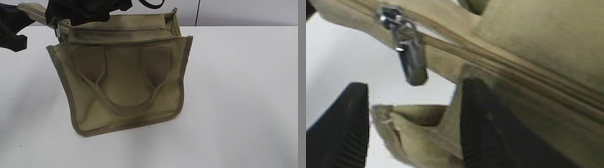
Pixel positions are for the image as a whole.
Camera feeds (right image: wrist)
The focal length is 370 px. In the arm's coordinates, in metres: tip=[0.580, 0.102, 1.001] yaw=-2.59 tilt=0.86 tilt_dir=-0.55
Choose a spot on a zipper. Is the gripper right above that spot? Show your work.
Zipper: pixel (478, 59)
Going straight down, the gripper lands at: (447, 118)
Error right in the picture ≈ 0.016 m
Error up in the picture ≈ 0.021 m
Picture right, in the arm's axes = (cos(yaw), sin(yaw)) = (cos(-2.59), sin(-2.59)) = (-0.852, -0.524)
Picture up, in the arm's axes = (-sin(yaw), cos(yaw)) = (0.524, -0.852)
Move = error right * picture right + error up * picture up = 0.016 * (-0.852, -0.524) + 0.021 * (0.524, -0.852) = (-0.003, -0.026) m
Goal = tip + move = (0.580, 0.102) + (-0.003, -0.026) = (0.577, 0.076) m
Distance to move = sqrt((-0.003)^2 + (-0.026)^2) = 0.026 m
Lined up (within 0.02 m)? 0.026 >= 0.02, so no
